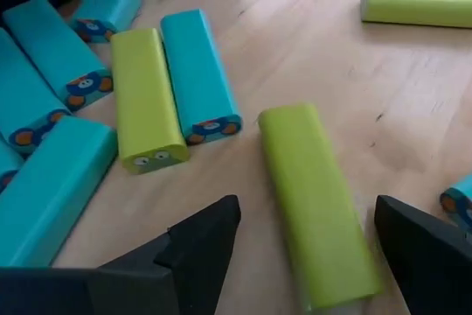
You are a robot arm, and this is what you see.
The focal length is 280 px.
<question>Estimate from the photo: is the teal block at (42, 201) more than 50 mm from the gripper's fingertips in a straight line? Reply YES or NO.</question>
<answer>YES</answer>
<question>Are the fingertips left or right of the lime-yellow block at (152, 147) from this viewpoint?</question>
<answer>right</answer>
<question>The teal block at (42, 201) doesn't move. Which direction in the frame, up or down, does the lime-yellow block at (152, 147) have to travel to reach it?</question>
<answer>down</answer>
